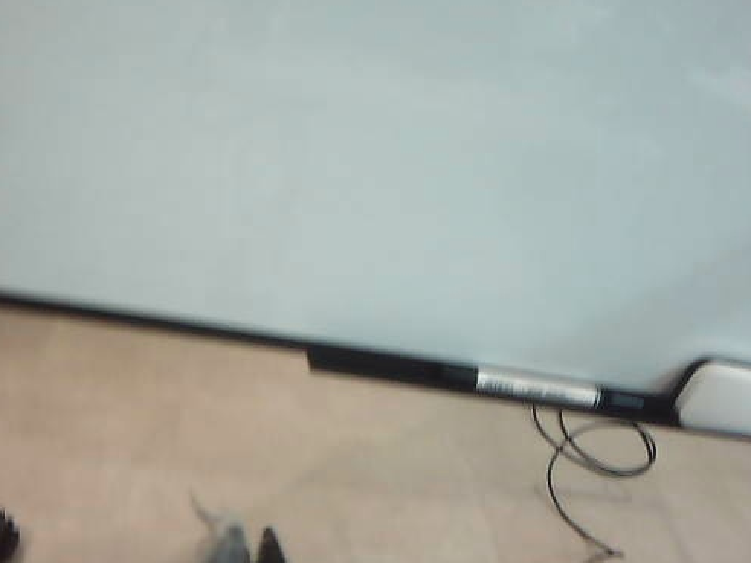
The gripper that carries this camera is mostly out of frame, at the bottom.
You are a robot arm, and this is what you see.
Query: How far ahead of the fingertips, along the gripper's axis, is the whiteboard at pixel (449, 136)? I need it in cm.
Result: About 38.5 centimetres.
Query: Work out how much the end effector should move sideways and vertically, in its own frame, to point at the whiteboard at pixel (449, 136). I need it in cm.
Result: Right 9.5 centimetres, then down 6.3 centimetres.
